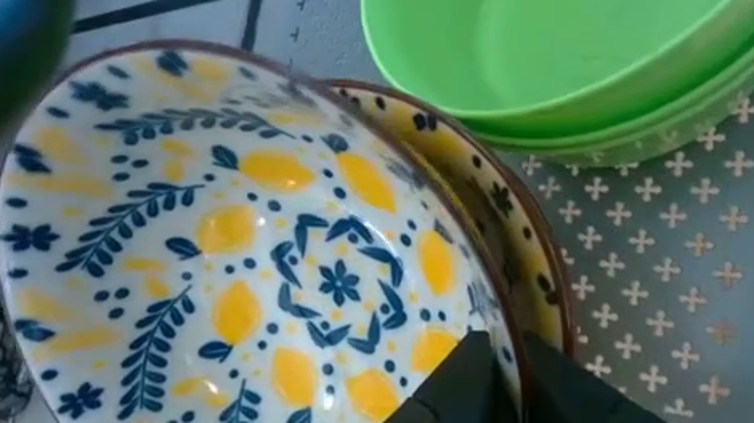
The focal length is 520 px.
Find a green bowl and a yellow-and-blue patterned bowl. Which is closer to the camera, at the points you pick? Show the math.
Green bowl: pixel (543, 55), depth ≈ 16.8 cm
Yellow-and-blue patterned bowl: pixel (244, 265), depth ≈ 14.5 cm
Compare the depths: 14.5 < 16.8
Closer: yellow-and-blue patterned bowl
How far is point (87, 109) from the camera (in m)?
0.113
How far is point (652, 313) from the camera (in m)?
0.151
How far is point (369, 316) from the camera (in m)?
0.136
